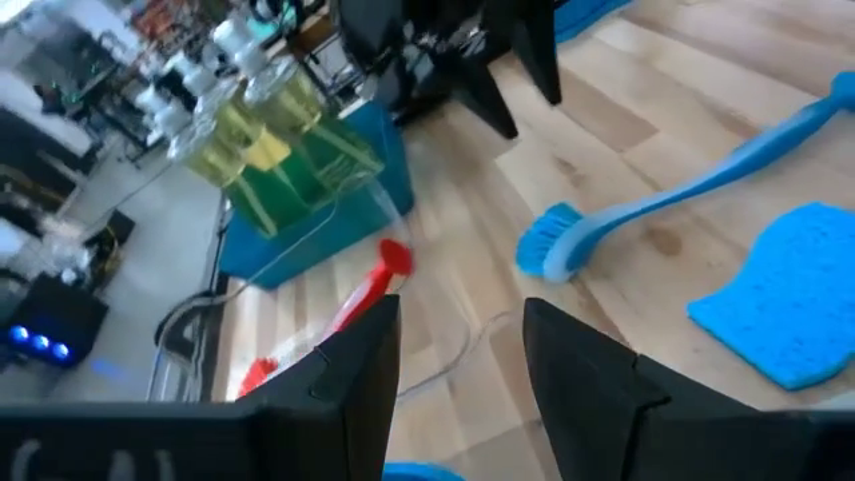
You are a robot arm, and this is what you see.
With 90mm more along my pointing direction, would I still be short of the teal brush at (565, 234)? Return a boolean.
True
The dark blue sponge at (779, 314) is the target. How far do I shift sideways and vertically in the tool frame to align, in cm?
18.5cm to the right and 6.3cm down.
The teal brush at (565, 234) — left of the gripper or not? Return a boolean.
False
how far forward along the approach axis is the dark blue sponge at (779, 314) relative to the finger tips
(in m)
0.117m.
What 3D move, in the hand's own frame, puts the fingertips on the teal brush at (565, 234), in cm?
9.4cm to the right, 5.2cm down and 22.3cm forward.
